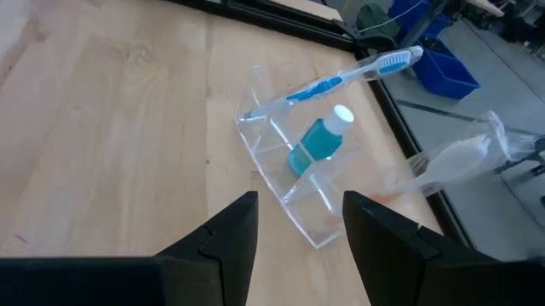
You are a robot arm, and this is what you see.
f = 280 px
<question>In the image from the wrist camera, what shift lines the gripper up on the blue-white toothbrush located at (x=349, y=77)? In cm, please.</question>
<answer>6.4 centimetres to the right, 3.2 centimetres up</answer>
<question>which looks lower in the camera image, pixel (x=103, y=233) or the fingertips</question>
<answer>pixel (x=103, y=233)</answer>
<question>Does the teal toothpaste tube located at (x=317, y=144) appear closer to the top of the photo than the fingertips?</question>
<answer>yes</answer>
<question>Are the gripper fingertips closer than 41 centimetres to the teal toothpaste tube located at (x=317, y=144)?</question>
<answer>yes</answer>
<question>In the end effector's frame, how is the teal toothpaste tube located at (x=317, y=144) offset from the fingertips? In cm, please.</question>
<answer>3.3 centimetres to the right, 3.3 centimetres down, 17.0 centimetres forward</answer>
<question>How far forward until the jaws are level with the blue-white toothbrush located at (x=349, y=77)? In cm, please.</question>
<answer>roughly 18.4 centimetres</answer>
